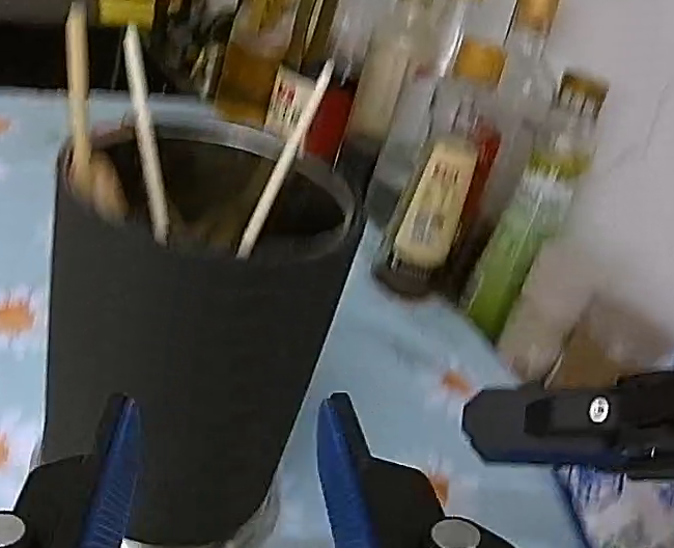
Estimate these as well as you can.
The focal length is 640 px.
How far does the camera sit from the point at (421, 445) (centimetres)?
37.0 cm
What's the as-the-crow-flies distance from the point at (502, 323) to the point at (421, 445) (centimetres)?
14.1 cm
Looking at this photo, would you say the point at (329, 541) is nearer to the camera than the point at (502, 323)? (Y/N)
Y
